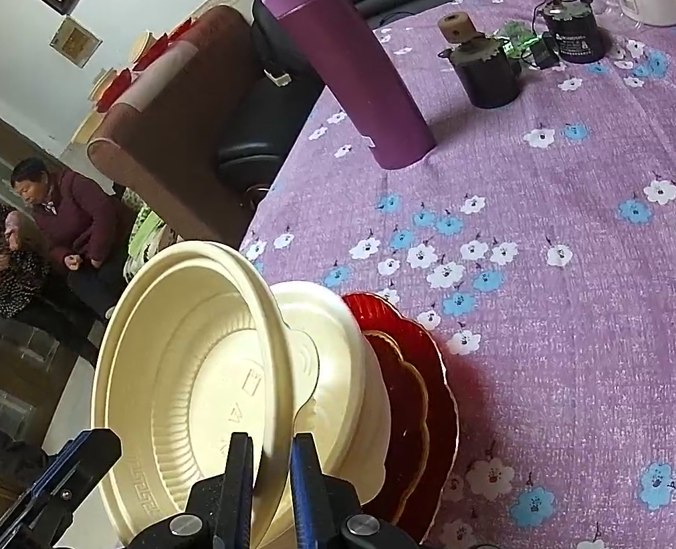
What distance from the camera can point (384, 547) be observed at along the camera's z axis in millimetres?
67

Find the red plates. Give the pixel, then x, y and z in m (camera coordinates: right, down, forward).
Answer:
(432, 411), at (0.051, 0.069, 0.201)

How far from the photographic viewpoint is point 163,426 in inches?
7.84

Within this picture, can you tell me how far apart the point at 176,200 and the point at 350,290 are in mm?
1156

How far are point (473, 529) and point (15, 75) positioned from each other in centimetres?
330.7

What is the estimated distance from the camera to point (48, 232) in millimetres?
1704

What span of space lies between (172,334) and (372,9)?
1482 mm

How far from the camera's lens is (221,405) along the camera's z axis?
190 mm

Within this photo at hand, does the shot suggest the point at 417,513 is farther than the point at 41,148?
No

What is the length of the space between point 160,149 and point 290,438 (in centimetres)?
134.8

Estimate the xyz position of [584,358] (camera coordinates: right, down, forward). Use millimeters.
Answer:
(143, 41, 201)

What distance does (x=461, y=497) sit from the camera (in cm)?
19.2

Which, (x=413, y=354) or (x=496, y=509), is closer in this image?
(x=496, y=509)

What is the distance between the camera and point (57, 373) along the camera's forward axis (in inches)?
96.58

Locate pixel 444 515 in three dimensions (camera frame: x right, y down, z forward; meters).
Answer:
(0.063, 0.126, 0.189)

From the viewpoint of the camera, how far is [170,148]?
127.7 cm

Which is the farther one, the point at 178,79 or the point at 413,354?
the point at 178,79

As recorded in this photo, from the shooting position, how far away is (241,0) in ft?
5.144
